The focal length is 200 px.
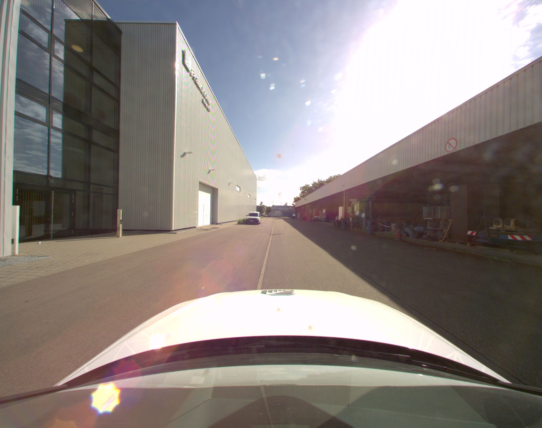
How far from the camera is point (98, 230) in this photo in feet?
46.8

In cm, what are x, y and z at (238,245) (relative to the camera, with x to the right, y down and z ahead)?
(-173, 154, 968)

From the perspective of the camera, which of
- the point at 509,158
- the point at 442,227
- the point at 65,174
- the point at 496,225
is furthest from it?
the point at 65,174

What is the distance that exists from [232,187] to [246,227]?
12500 mm

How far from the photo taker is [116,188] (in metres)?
14.0

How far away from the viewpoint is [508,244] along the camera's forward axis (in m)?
7.58

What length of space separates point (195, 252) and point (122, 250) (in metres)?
2.63

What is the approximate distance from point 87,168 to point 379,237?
1993 cm

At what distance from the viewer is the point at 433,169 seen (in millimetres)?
13670

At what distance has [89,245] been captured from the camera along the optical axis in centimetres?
826

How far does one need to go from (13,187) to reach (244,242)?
7979 millimetres

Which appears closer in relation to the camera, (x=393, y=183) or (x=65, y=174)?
(x=65, y=174)

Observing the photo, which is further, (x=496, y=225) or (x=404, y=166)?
(x=404, y=166)

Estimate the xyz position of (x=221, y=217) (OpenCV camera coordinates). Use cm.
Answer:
(-698, 65, 2684)

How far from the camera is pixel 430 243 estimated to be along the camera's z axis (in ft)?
30.5

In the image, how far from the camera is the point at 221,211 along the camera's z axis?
26665 mm

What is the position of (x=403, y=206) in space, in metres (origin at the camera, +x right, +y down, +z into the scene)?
(14.05, -0.69, 22.11)

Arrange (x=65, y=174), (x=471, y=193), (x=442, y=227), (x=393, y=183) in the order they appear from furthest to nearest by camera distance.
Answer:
(x=393, y=183)
(x=65, y=174)
(x=442, y=227)
(x=471, y=193)

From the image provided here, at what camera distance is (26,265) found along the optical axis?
516 centimetres

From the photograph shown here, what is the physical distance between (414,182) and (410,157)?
41.9 ft

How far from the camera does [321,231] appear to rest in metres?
17.3

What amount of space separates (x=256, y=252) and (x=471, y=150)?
1421 centimetres

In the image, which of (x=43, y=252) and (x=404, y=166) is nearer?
(x=43, y=252)
